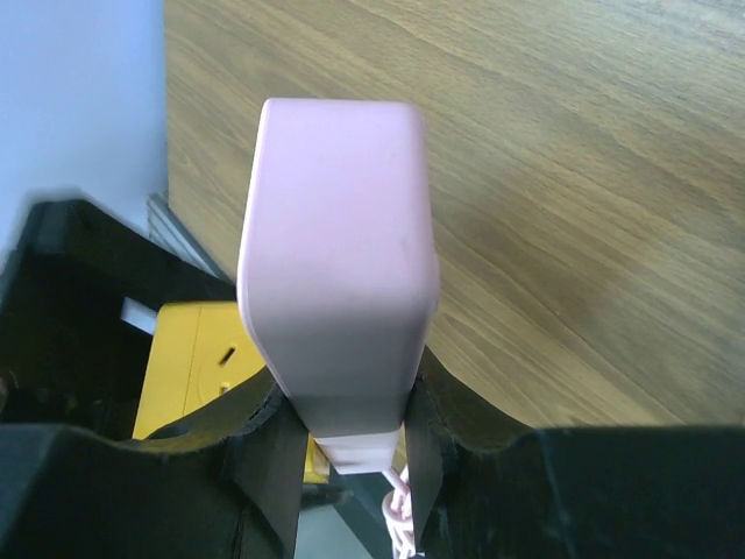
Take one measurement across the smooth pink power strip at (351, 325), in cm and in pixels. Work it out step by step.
Physical size ~ 2.9 cm
Edge pixels: (241, 315), (427, 332)
Size in pixels = sqrt((427 - 241)**2 + (332 - 315)**2) = 187 px
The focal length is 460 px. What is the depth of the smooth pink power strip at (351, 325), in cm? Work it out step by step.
Depth = focal length * physical size / size in pixels = 460 * 2.9 / 187 = 7.1 cm
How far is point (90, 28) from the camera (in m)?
0.48
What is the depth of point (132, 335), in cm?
18.2
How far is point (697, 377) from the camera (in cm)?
21.0
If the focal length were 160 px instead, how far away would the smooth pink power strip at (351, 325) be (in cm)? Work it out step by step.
Depth = focal length * physical size / size in pixels = 160 * 2.9 / 187 = 2.5 cm
